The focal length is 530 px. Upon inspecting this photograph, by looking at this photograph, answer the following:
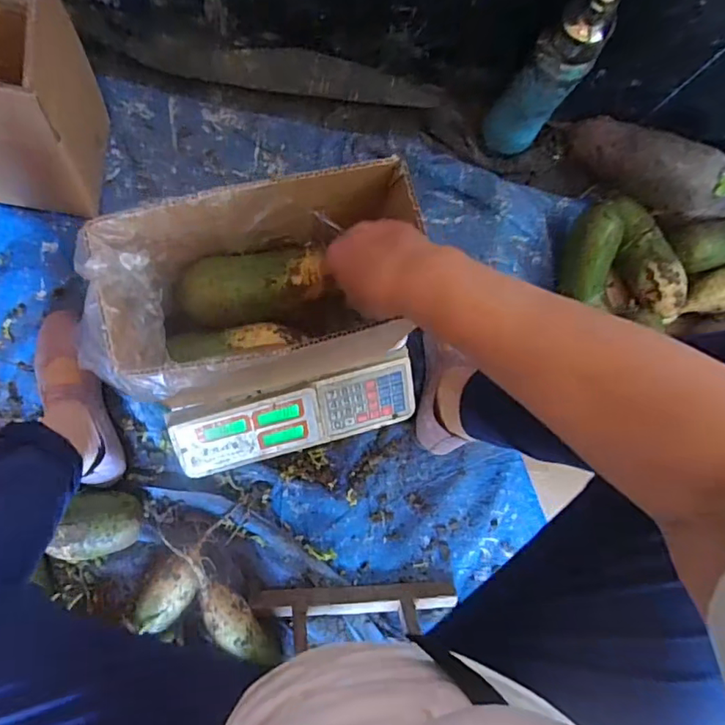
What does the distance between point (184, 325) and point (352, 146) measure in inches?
15.92

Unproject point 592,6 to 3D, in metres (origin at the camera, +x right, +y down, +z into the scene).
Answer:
(0.210, -0.336, 0.588)

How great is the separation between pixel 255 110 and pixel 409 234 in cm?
50.2

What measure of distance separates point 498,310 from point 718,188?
1.787 feet

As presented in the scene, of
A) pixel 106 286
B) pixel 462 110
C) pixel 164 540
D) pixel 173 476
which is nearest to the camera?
pixel 106 286

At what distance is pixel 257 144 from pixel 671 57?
49.3 cm

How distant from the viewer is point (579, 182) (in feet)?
2.614

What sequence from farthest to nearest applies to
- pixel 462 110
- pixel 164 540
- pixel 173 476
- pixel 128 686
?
1. pixel 462 110
2. pixel 173 476
3. pixel 164 540
4. pixel 128 686

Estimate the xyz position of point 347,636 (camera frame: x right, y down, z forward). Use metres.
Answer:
(-0.024, 0.368, 0.686)

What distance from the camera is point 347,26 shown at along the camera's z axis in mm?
732

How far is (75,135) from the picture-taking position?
593 millimetres

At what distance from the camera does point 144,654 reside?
364 millimetres

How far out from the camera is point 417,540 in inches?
28.77

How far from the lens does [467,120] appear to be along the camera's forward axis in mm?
767

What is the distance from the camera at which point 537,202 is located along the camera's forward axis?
30.29 inches

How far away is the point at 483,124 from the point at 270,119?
0.939 feet

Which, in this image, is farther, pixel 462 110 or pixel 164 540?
pixel 462 110

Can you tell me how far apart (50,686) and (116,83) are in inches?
29.60

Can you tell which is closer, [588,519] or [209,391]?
[588,519]

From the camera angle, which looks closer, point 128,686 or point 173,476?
point 128,686

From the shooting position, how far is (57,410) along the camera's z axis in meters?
0.595

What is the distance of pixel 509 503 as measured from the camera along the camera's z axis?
747 millimetres

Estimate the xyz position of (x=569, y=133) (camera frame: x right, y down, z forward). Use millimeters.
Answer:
(259, -295, 789)
